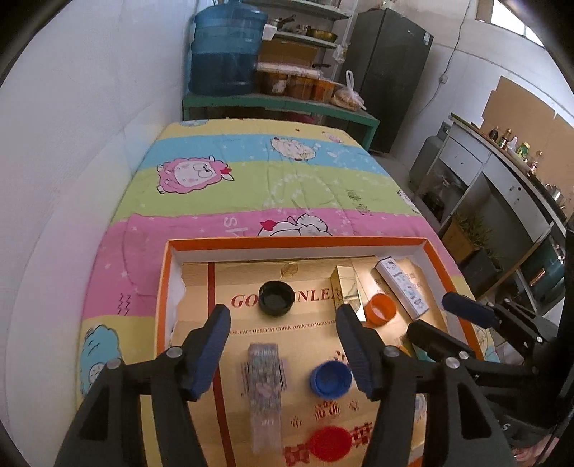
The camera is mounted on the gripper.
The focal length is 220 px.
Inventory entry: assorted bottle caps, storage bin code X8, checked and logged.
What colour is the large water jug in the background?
Blue
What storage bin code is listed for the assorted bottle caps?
X8
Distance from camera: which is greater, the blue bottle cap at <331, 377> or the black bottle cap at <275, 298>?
black bottle cap
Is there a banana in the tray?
No, there is no banana in the tray.
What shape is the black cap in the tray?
Round
